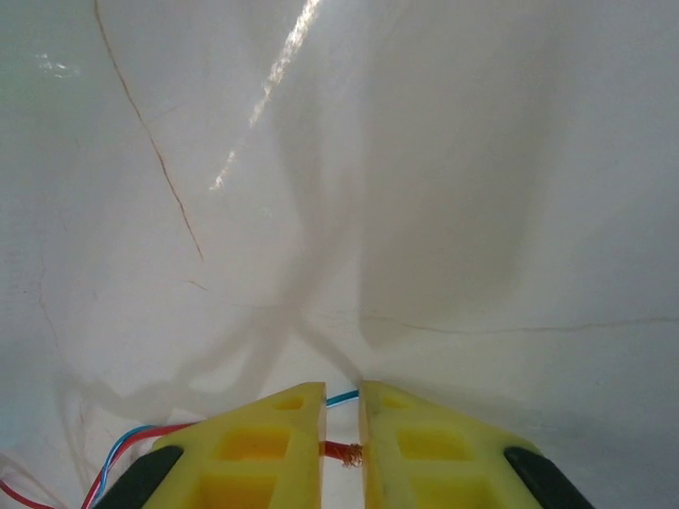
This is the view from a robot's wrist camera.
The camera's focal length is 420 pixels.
what depth is the point at (x=570, y=490) at
A) 2 in B) 4 in C) 18 in D) 9 in
Answer: A
From the camera's point of view, is the point at (x=476, y=358) or the point at (x=37, y=71) farther away?
A) the point at (x=476, y=358) B) the point at (x=37, y=71)
Answer: B
Estimate how far from the lens the point at (x=29, y=391) is.
A) 8 in B) 18 in
Answer: A
